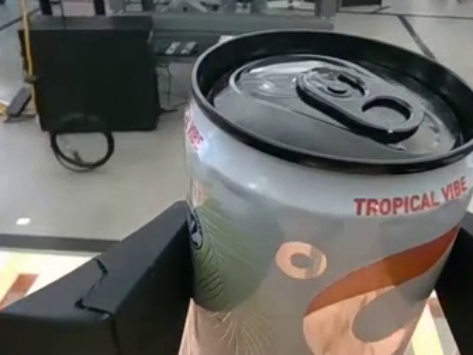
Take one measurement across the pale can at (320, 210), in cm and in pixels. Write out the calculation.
Real size ≈ 5.0 cm
Edge pixels: (189, 210), (465, 210)
Size in pixels = 465 - 189 = 276 px
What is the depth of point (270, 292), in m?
0.079
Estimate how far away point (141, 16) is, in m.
2.460
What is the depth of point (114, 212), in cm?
189.3
